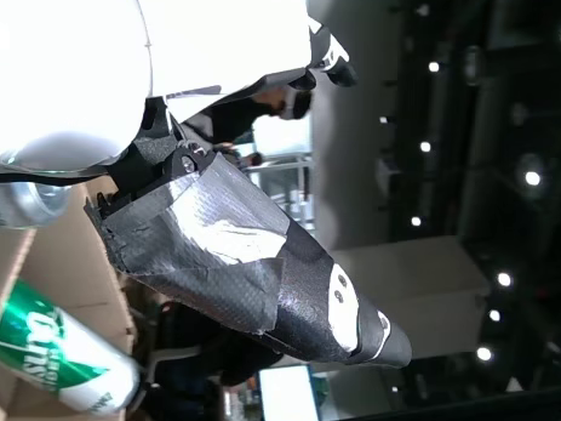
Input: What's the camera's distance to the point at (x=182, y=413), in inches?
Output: around 95.7 in
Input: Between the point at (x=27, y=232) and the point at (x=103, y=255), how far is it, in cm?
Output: around 13.5 cm
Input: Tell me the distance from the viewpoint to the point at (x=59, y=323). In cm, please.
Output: around 31.2 cm
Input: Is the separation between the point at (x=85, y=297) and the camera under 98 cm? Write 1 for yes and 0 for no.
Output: 1
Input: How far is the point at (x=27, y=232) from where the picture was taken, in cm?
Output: around 23.8 cm
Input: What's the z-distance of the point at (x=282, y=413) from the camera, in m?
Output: around 2.675 m
